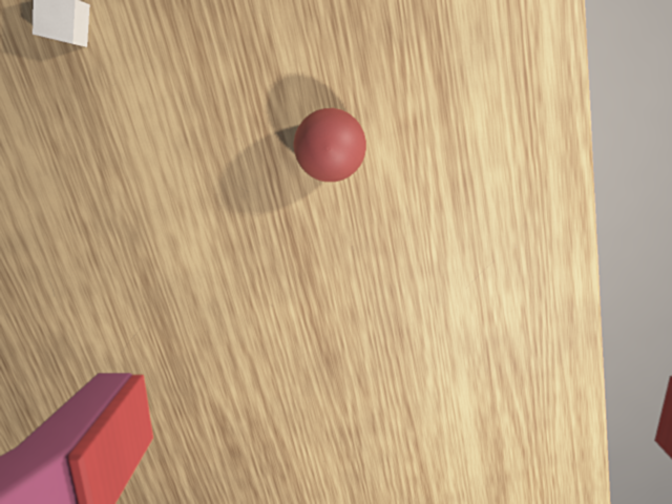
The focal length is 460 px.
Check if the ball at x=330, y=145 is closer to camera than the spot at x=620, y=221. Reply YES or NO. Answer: YES
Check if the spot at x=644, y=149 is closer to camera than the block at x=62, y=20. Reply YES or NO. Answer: NO
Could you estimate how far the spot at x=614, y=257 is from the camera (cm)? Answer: It's about 118.0 centimetres away.
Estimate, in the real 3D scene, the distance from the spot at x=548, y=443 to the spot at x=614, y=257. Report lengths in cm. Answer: That's roughly 93.3 centimetres.
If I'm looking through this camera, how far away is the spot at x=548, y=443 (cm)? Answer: Somewhere near 42.1 centimetres.
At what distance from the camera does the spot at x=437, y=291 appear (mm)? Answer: Roughly 379 millimetres from the viewpoint.
